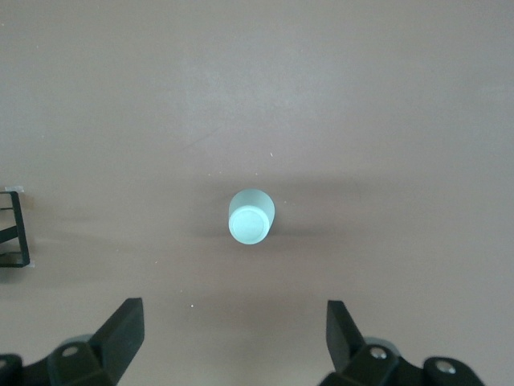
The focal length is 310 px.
Input: How far must I push the gripper forward so the fingertips line up with the light blue cup at <252, 208>?
[a] 131 mm
[b] 267 mm
Output: [b] 267 mm
Input: Tell me the horizontal and vertical moves to align the end effector with the light blue cup at <252, 208>. Report lengths in millimeters. Roughly is fine.
Output: 4 mm to the right / 9 mm up
